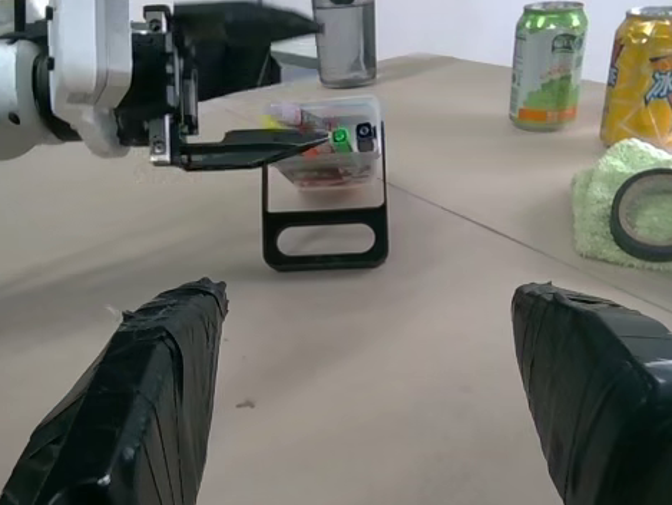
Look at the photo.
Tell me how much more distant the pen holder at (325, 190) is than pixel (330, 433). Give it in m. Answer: 0.121
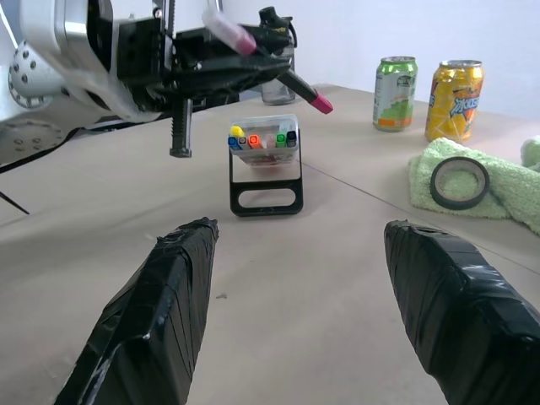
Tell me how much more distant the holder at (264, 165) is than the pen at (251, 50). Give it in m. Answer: 0.185
